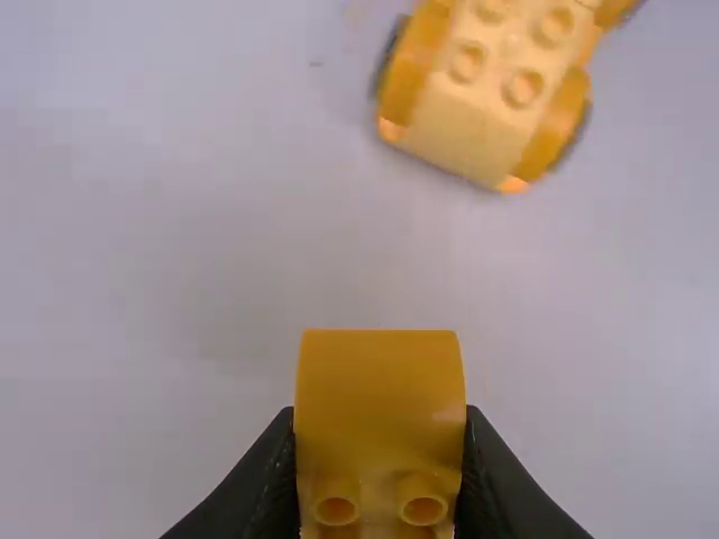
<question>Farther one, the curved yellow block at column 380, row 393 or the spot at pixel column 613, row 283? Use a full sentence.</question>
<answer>Between the curved yellow block at column 380, row 393 and the spot at pixel column 613, row 283, the more distant from the lens is the spot at pixel column 613, row 283.</answer>
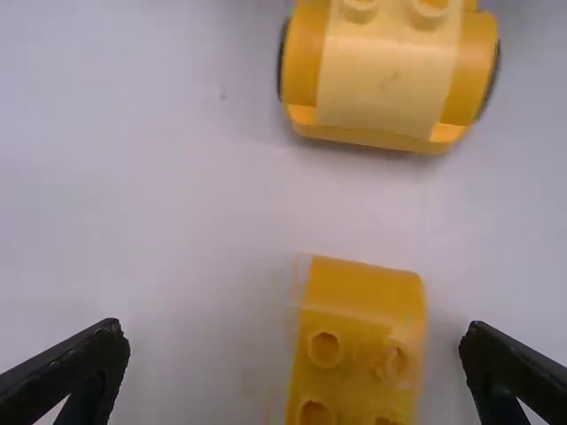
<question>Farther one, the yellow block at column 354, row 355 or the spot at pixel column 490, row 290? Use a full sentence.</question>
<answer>Between the yellow block at column 354, row 355 and the spot at pixel column 490, row 290, the more distant from the lens is the spot at pixel column 490, row 290.</answer>
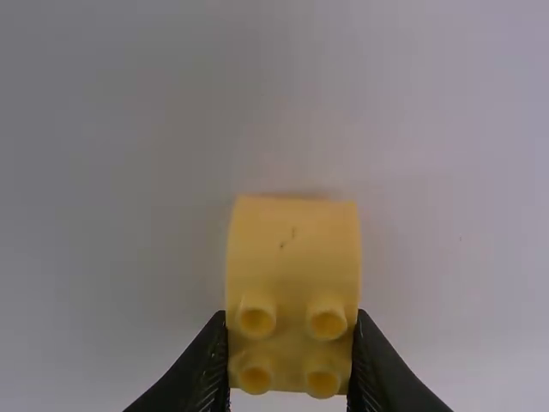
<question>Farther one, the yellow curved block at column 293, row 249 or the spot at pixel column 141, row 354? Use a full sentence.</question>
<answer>Between the yellow curved block at column 293, row 249 and the spot at pixel column 141, row 354, the more distant from the lens is the spot at pixel column 141, row 354.</answer>
